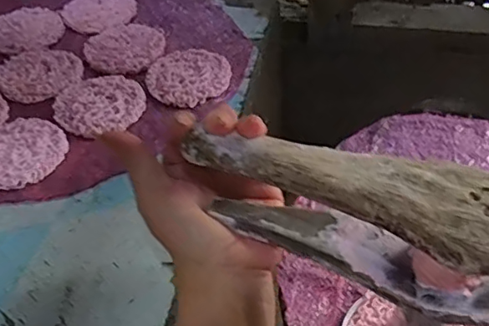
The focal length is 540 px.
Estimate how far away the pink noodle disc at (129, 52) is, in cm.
55.2
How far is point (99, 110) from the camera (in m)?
0.49
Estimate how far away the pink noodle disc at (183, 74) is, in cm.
52.0
